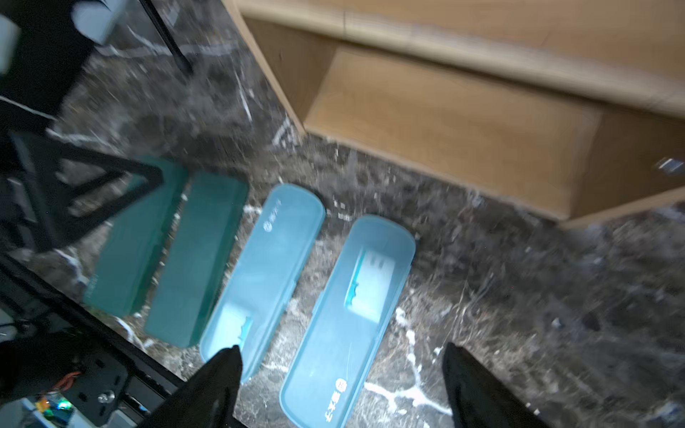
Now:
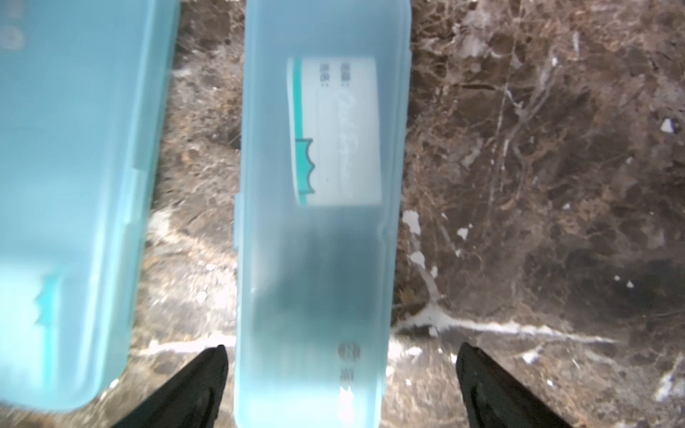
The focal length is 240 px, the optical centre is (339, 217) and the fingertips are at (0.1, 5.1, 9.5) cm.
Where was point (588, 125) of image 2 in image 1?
[509, 311]
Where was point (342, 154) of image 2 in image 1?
[368, 294]
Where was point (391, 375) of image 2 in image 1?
[388, 422]
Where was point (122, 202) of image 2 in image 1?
[285, 294]
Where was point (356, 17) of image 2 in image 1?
[391, 242]
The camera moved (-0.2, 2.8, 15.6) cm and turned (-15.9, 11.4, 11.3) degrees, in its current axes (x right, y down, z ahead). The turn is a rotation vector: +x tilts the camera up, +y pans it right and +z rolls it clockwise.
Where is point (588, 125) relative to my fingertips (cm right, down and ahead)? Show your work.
Same point in image 1: (509, 311)
Lens distortion: small
Without the rotation = (509, 311) rotated by (15.9, -11.4, -11.3) degrees = (446, 209)
Parallax in x = 446 − 588 = -142 px
Pixels from centre = 446 − 339 = 107 px
Depth = (focal length × move right − pixels from centre × move ahead) / parallax = (240 × (-0.2) − 107 × 15.6) / (-142) = (-48 − 1669.2) / (-142) = -1717.2 / (-142) = 12.1 cm
Right of the camera ≈ 12.6 cm
Down from the camera ≈ -4.4 cm
Offset = (right, down, depth) − fingertips = (12.6, -4.4, 12.1) − (0.1, 5.1, 9.5) = (12.5, -9.5, 2.6) cm
Between the fingers? no
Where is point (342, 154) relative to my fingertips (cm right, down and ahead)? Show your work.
Same point in image 1: (368, 294)
Lens distortion: small, but non-square pixels can throw off triangulation
Estimated depth ≈ 10.3 cm
Right of the camera ≈ 0.1 cm
Down from the camera ≈ -2.5 cm
Offset = (right, down, depth) − fingertips = (0.1, -2.5, 10.3) − (0.1, 5.1, 9.5) = (0.0, -7.6, 0.8) cm
Between the fingers? no
